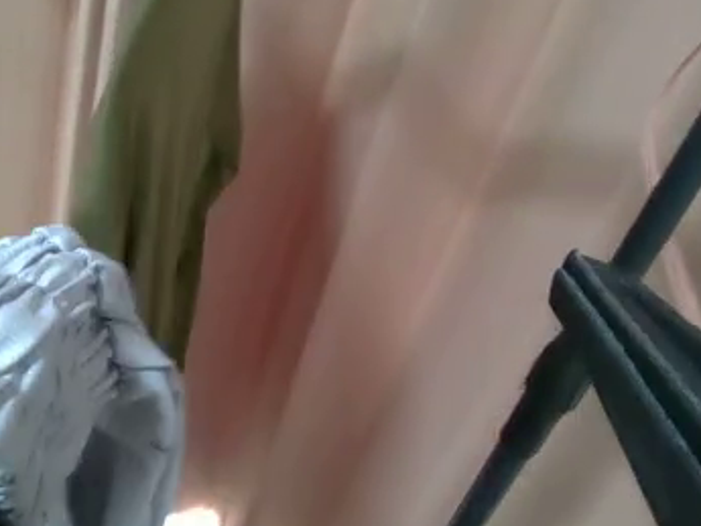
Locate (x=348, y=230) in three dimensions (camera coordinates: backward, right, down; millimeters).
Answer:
(-718, -4, -34)

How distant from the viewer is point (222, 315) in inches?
31.78

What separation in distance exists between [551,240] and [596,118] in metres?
0.121

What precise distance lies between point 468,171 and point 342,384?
30.6 centimetres

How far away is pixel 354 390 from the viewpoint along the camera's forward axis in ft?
2.649

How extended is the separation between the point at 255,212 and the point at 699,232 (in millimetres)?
436

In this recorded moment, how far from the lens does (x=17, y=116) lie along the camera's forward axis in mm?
757

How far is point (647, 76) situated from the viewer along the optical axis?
58.6 cm

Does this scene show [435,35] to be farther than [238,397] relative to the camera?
No

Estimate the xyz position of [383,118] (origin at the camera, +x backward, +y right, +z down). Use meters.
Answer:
(-0.658, 0.030, -0.140)

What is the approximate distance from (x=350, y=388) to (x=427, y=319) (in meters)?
0.142

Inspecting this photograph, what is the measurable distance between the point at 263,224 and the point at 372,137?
6.38 inches

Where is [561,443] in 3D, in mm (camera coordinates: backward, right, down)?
(-759, 237, 206)

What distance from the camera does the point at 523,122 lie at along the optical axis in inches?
24.70

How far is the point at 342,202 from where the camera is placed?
2.317ft

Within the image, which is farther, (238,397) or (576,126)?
(238,397)

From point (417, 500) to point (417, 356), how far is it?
218mm

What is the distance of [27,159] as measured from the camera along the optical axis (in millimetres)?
779

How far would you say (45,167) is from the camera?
2.551ft

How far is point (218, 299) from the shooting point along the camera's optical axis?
0.797 meters
